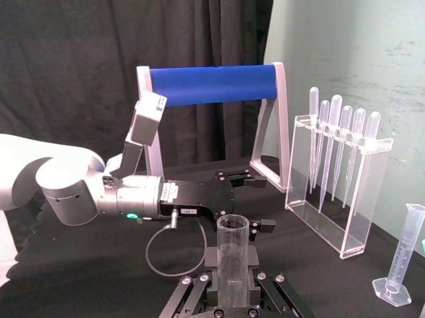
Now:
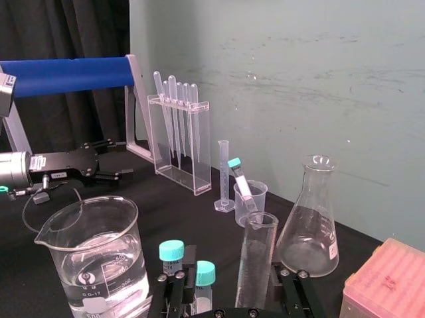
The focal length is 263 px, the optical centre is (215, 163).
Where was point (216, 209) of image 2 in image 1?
[378, 294]
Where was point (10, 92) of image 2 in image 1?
[159, 119]
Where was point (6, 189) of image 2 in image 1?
[135, 216]
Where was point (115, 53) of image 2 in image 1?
[254, 57]
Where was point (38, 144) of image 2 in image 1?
[164, 141]
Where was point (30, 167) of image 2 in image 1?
[162, 197]
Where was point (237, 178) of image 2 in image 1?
out of view
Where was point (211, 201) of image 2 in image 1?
[367, 277]
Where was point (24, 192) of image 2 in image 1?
[150, 218]
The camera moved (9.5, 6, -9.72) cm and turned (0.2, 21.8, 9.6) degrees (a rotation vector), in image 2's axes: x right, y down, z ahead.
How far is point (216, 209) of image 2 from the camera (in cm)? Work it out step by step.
Same point in image 1: (378, 294)
Lens distortion: small
With the camera's turn undone = (378, 294) rotated by (-0.2, -21.8, -9.6) degrees = (278, 259)
Disparity in x = 278 - 216 = 62 px
Pixels from centre = 278 - 215 = 63 px
Depth = (focal length * move right - pixels from centre * move ahead) / disparity = (263 * 9.5 - 63 * (-9.72)) / 62 = (2498.5 - (-612.36)) / 62 = 3110.86 / 62 = 50.2 cm
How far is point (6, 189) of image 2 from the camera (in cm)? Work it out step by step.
Same point in image 1: (135, 216)
Lens distortion: small
With the camera's turn undone = (135, 216) rotated by (-0.2, -21.8, -9.6) degrees = (18, 254)
Disparity in y = 254 - 189 = 65 px
Pixels from centre = 254 - 163 = 91 px
Depth = (focal length * move down - pixels from centre * move ahead) / disparity = (263 * 6 - 91 * (-9.72)) / 65 = (1578 - (-884.52)) / 65 = 2462.52 / 65 = 37.9 cm
